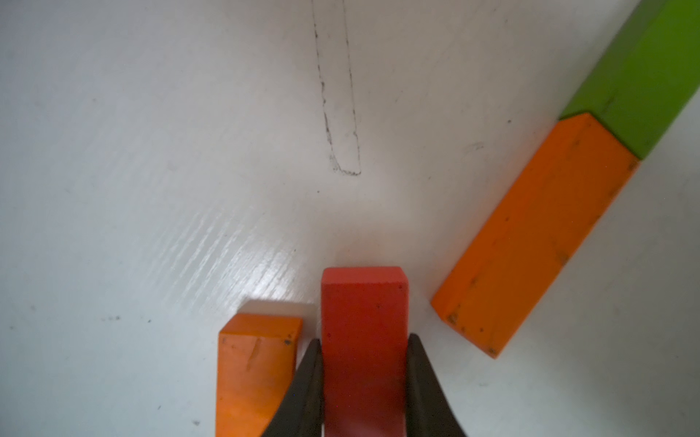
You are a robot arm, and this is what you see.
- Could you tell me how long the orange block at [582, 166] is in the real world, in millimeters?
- 83 millimeters
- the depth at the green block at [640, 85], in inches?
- 3.3 inches
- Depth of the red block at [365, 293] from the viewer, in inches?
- 3.1 inches
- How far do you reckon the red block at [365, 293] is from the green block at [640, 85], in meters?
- 0.114 meters
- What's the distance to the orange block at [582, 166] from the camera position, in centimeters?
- 8.5 centimeters
